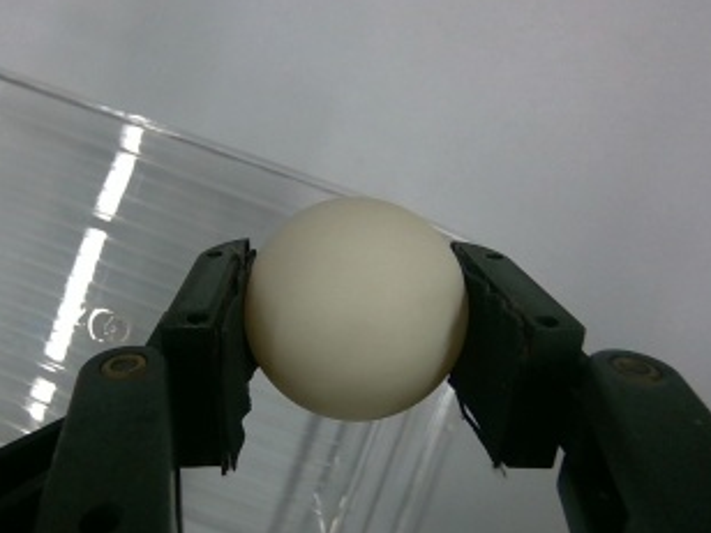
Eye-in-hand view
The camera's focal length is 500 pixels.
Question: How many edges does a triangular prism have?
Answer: Nine

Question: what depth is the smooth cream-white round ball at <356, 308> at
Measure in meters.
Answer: 0.072

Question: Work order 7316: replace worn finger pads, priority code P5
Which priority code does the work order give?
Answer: P5

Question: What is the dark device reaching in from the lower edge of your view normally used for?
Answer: Gripping and holding things

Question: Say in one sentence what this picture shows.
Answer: It shows a cream-white ball pinched between two black gripper fingers, with clear ridged plastic and a pale grey surface behind it.

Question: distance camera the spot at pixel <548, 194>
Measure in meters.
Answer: 0.239

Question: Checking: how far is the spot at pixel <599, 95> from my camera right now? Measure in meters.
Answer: 0.240

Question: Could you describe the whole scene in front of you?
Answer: A smooth, cream-white ball is held between two dark gripper fingers. Behind it is a clear, ridged plastic item with bright reflections on its left side, against a plain pale grey surface.

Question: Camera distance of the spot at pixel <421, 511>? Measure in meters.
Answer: 0.238

